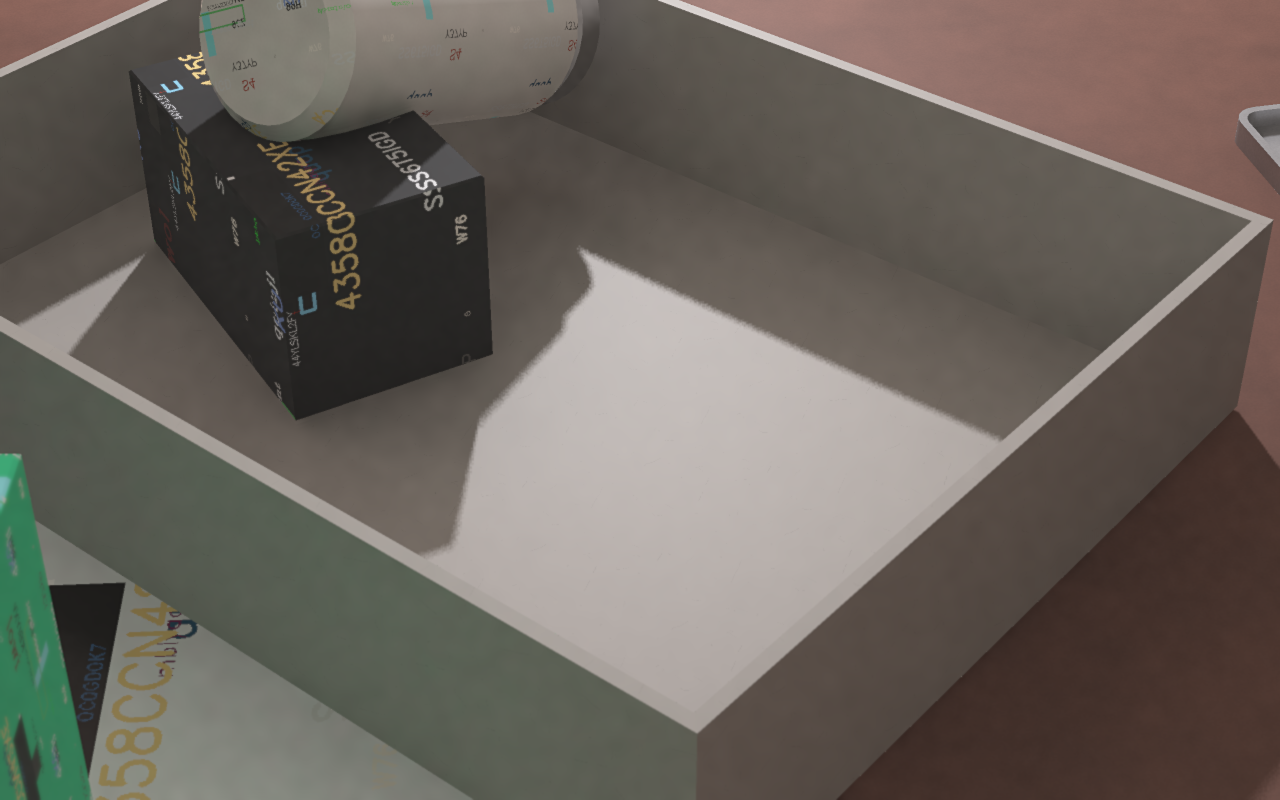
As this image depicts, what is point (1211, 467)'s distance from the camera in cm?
75.1

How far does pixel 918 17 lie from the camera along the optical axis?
1010 mm

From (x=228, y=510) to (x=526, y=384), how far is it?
0.535 feet

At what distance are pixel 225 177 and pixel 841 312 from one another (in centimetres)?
22.4

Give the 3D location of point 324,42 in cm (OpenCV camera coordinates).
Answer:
(-10.3, -11.7, 74.0)

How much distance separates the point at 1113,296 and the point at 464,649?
0.977ft

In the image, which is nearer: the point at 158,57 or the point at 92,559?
the point at 92,559

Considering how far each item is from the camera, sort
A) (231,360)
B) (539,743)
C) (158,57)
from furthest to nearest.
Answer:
(158,57) → (231,360) → (539,743)

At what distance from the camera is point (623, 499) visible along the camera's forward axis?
0.731 m

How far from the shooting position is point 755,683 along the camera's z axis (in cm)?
56.0

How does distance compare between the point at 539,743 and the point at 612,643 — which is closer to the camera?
the point at 539,743

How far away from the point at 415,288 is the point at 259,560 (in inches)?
5.77

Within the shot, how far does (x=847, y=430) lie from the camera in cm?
76.0

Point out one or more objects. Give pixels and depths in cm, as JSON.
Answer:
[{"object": "box", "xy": [318, 241], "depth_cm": 73.0}]

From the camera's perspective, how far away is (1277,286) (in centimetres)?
83.7

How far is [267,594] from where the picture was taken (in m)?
0.651

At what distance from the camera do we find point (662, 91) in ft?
2.881

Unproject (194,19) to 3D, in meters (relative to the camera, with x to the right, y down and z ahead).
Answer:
(-0.171, -0.146, 0.871)
